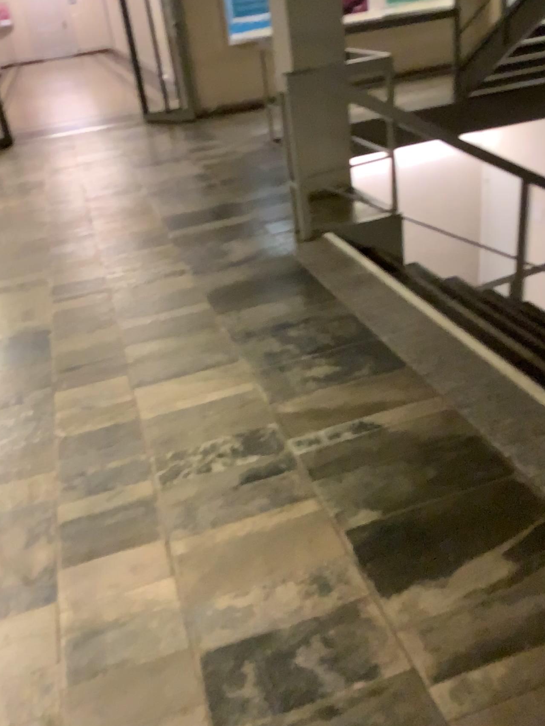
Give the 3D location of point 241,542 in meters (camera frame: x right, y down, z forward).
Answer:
(-0.09, 0.50, 1.88)

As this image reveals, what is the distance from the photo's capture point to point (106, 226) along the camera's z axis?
15.3 feet

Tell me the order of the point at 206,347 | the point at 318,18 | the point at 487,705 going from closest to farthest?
1. the point at 487,705
2. the point at 206,347
3. the point at 318,18

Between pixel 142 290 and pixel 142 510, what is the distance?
5.89 ft

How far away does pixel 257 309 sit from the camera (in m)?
3.22

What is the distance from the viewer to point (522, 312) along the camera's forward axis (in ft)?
11.4

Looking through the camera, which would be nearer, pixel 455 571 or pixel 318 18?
pixel 455 571

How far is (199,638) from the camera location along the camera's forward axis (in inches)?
63.6

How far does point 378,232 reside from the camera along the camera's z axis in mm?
4168

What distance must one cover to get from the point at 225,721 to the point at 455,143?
3.78 meters

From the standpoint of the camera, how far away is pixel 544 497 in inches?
74.1

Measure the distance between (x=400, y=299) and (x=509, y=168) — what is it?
1.74 metres

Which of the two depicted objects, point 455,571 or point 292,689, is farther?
point 455,571

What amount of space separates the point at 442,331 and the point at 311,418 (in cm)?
77

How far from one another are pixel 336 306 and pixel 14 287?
77.5 inches

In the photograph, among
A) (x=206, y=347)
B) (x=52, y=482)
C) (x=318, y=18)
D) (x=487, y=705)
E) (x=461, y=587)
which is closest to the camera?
(x=487, y=705)

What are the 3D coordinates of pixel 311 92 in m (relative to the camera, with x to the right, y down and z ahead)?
(0.24, -1.68, 4.13)

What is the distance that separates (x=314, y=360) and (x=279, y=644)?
52.8 inches

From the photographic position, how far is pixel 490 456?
2067 mm

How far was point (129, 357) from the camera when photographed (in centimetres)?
293

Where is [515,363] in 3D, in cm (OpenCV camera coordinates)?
(98, 0, 270)

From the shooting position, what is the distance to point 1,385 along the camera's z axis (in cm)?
288

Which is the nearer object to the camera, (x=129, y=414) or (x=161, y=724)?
(x=161, y=724)
